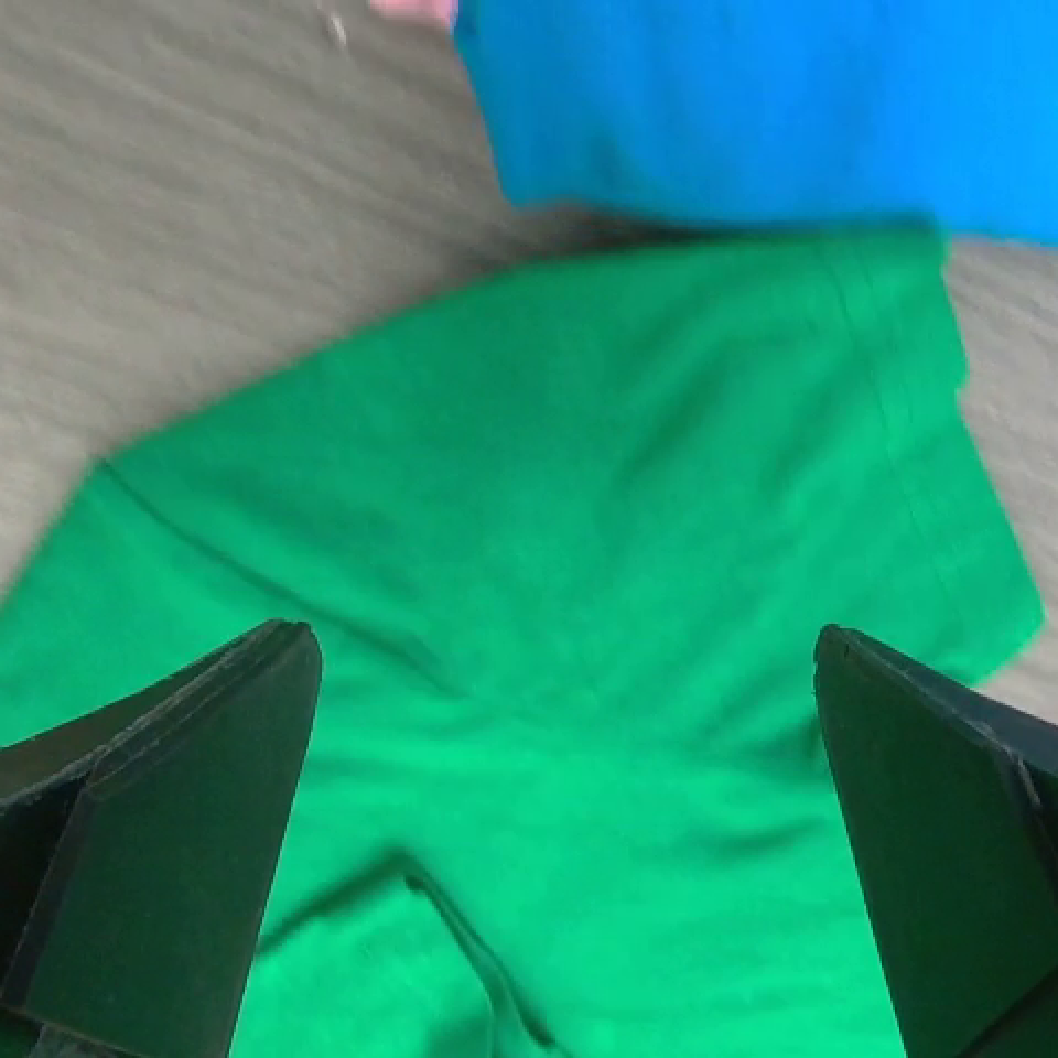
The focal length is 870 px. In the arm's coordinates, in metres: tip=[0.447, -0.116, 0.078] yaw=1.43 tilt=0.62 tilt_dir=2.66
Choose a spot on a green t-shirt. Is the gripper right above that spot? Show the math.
Green t-shirt: pixel (569, 505)
Spot straight below the gripper: (510, 543)
Error right in the picture ≈ 0.014 m
Error up in the picture ≈ 0.008 m
Picture right, in the arm's axes = (cos(yaw), sin(yaw)) = (cos(1.43), sin(1.43)) = (0.140, 0.990)
Picture up, in the arm's axes = (-sin(yaw), cos(yaw)) = (-0.990, 0.140)
Move = error right × picture right + error up × picture up = 0.014 × (0.140, 0.990) + 0.008 × (-0.990, 0.140) = (-0.006, 0.015) m
Goal = tip + move = (0.447, -0.116) + (-0.006, 0.015) = (0.441, -0.101) m
Distance to move = √((-0.006)² + 0.015²) = 0.016 m
Lined up (within 0.02 m)? 0.016 < 0.02, so yes
